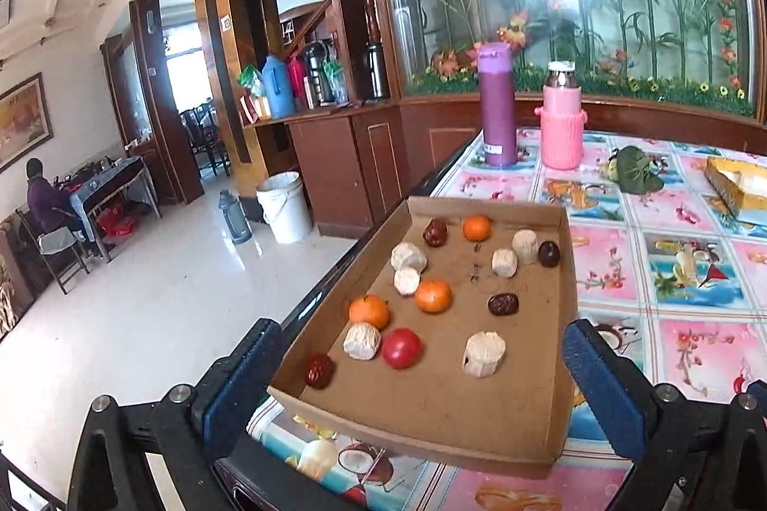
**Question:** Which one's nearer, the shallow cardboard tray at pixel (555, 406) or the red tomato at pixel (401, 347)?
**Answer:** Closer: the shallow cardboard tray

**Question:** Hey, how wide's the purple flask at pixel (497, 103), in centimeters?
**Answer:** Close to 6.0 cm.

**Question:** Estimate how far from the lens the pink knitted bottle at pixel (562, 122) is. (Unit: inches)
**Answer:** Close to 19.8 in.

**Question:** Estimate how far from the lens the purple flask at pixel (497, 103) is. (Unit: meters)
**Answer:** 0.541 m.

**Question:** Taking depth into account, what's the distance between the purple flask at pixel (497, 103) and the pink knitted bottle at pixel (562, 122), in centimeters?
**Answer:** The distance is about 11.7 cm.

